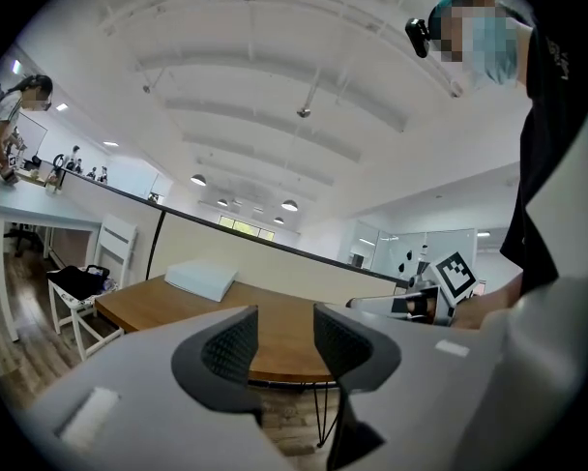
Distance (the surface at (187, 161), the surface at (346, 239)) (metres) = 6.07
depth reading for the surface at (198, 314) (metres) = 0.36
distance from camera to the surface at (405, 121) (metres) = 1.86
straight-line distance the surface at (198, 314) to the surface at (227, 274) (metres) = 0.32
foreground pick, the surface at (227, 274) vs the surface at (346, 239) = surface at (227, 274)
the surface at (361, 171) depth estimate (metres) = 3.34
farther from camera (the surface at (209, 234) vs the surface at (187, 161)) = surface at (187, 161)
